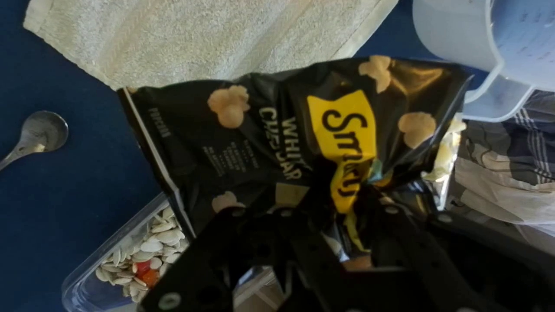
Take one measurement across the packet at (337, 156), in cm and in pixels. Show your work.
Real size ≈ 11.8 cm
Edge pixels: (158, 180), (438, 143)
Size in the image = √((438 - 158)² + (180 - 143)²) = 282 px
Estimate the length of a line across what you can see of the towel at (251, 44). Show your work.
Real size ≈ 27.0 cm
Edge pixels: (49, 44), (362, 44)
Size in the image = 362 - 49 = 313 px
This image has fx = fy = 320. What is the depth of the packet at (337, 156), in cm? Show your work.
Distance = focal length × real size / size in the image = 320 × 11.8 / 282 = 13.4 cm
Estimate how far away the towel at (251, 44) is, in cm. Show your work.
Distance = focal length × real size / size in the image = 320 × 27.0 / 313 = 27.6 cm
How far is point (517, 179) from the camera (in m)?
0.83
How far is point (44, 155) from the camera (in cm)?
29.5
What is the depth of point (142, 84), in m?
0.28
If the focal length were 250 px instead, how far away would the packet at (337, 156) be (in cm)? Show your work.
Distance = focal length × real size / size in the image = 250 × 11.8 / 282 = 10.5 cm
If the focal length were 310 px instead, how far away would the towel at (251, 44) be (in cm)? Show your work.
Distance = focal length × real size / size in the image = 310 × 27.0 / 313 = 26.7 cm
